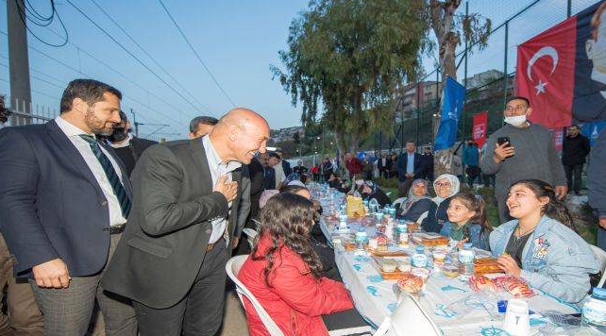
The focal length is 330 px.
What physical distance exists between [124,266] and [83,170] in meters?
0.57

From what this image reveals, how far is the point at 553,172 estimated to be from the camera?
10.9 ft

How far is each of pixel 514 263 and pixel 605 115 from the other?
4827mm

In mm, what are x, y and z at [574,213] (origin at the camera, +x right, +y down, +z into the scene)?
(5362, 903, 6421)

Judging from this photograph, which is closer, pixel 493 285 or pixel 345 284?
pixel 493 285

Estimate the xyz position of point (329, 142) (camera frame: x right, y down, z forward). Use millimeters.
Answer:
(4389, -4234, 53049)

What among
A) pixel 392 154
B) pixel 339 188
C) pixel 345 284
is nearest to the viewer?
pixel 345 284

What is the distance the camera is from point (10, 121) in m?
3.95

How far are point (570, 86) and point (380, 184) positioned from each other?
11.6 meters

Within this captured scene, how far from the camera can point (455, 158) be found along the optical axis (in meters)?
11.1

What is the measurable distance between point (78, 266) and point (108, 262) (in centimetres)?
24

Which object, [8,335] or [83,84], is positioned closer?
[83,84]

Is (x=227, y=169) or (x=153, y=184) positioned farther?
(x=227, y=169)

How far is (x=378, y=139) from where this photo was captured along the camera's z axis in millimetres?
21329

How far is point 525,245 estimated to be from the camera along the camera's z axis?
2128 millimetres

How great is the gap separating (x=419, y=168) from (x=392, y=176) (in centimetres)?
847

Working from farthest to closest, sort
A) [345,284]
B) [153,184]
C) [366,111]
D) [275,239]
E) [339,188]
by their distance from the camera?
[366,111] > [339,188] > [345,284] > [275,239] > [153,184]

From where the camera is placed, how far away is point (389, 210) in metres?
4.09

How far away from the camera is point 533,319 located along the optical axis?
4.73ft

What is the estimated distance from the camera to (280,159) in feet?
26.6

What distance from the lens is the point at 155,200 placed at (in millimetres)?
1515

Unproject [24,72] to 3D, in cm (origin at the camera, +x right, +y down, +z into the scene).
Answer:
(-364, -125, 426)

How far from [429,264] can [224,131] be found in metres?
1.63
